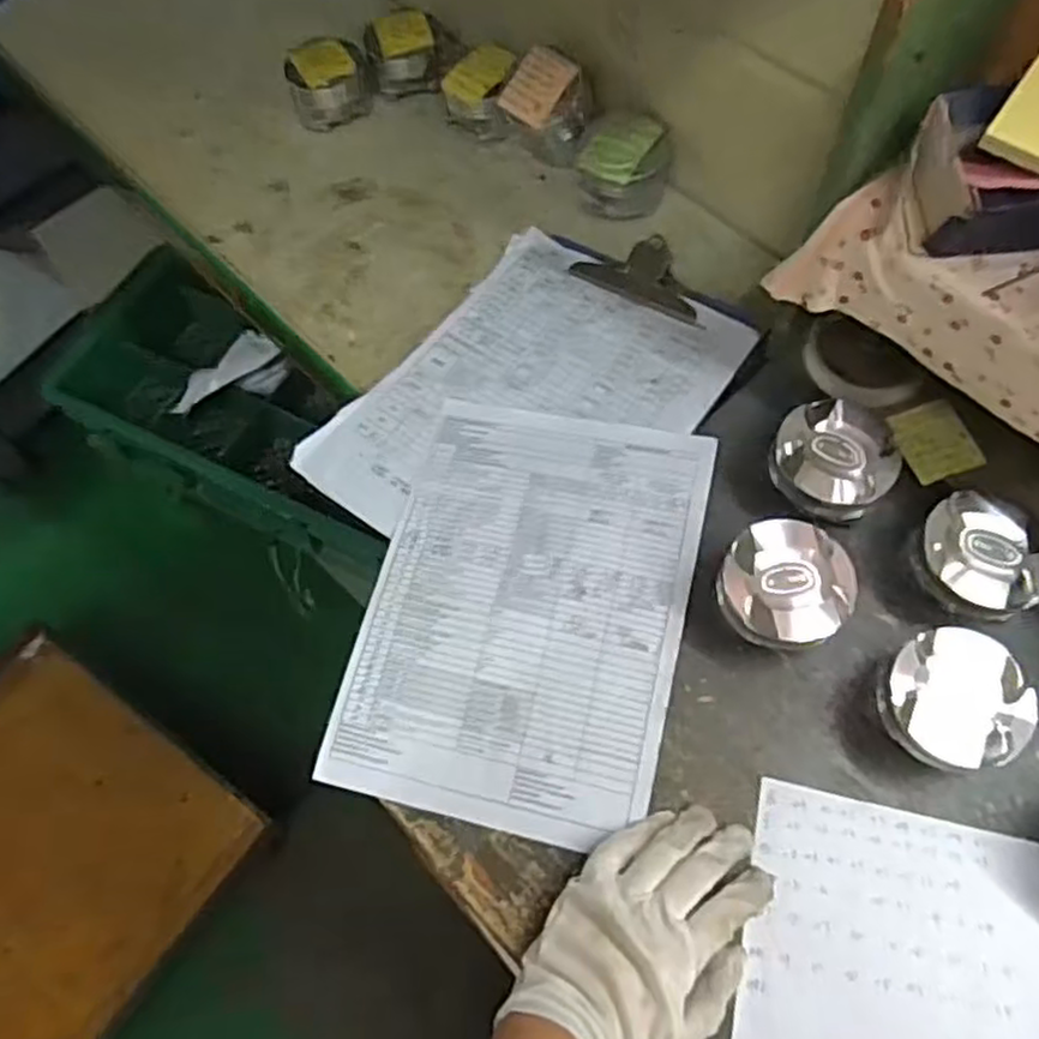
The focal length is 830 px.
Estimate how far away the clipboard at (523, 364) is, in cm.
63.8
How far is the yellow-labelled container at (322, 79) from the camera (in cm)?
78.3
